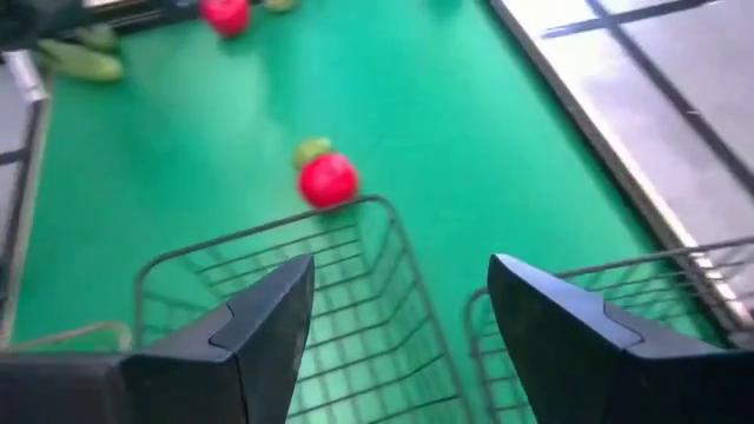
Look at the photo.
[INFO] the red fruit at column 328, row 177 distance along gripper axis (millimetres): 304
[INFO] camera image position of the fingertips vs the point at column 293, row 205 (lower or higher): lower
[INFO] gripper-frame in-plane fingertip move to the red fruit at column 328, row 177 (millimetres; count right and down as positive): -62, 53
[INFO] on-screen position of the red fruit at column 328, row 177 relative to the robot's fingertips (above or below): above
